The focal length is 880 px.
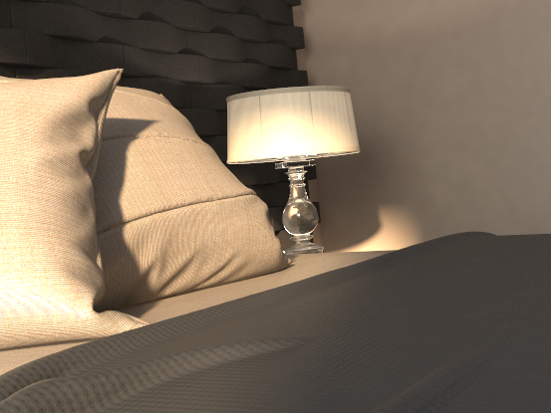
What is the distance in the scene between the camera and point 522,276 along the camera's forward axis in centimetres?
115

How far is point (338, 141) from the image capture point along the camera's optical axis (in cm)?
295

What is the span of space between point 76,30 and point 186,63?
1.80 ft

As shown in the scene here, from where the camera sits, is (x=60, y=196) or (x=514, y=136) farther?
(x=514, y=136)

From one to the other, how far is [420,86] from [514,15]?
1.74ft

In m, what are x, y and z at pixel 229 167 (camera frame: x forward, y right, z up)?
(3.51, -0.17, 0.15)

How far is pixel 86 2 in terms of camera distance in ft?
9.48

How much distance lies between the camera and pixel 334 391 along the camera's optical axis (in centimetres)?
69

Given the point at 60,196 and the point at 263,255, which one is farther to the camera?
the point at 263,255

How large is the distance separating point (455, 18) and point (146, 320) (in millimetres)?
2835

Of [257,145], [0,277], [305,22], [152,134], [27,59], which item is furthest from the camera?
[305,22]

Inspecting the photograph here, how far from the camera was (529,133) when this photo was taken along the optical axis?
11.8 ft

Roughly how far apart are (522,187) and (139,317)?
2.65 meters

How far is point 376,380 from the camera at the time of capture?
0.71 m

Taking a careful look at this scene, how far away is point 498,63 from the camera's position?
3.66m

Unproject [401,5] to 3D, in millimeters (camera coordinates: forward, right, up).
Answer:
(3891, 559, 909)

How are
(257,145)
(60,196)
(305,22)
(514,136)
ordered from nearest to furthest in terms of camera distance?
(60,196) → (257,145) → (514,136) → (305,22)

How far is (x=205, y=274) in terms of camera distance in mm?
1549

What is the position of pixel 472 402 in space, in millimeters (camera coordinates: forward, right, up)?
(627, 141, -141)

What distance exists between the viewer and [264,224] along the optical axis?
5.40 ft

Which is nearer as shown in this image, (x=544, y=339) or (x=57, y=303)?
(x=544, y=339)

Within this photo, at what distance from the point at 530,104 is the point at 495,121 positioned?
0.17m

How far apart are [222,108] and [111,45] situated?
2.01 feet
